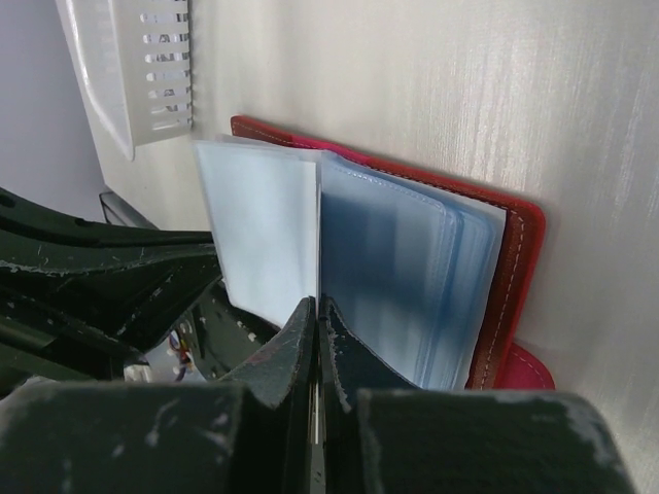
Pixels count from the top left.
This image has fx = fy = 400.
distance camera pixel 135,140
In centimetres, please. 22.6cm
What is the depth value of pixel 287,18? In centimetres, please. 15.1cm
What's the camera's distance to pixel 281,210? In centimetres, please. 16.3cm
